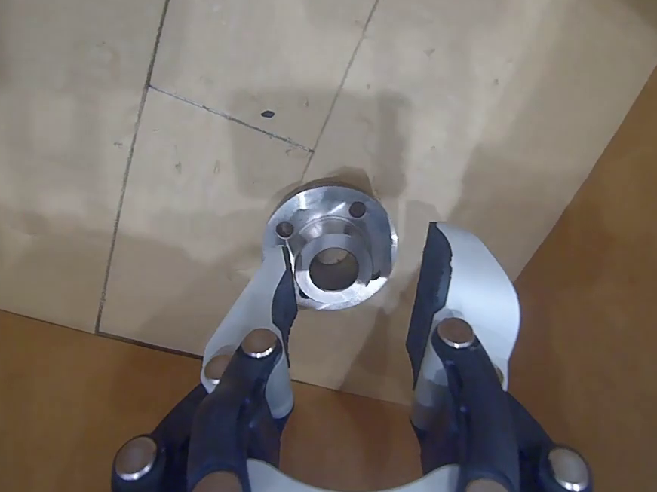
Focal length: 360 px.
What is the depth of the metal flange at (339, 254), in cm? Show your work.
True size ≈ 5.3 cm
Endpoints: (291, 194), (372, 294)
Apparent size = √((372 - 291)² + (294 - 194)²) = 129 px
Distance = focal length · true size / apparent size = 360 · 5.3 / 129 = 14.8 cm
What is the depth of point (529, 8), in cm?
12.8
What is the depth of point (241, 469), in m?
0.061
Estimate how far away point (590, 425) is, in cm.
12.7
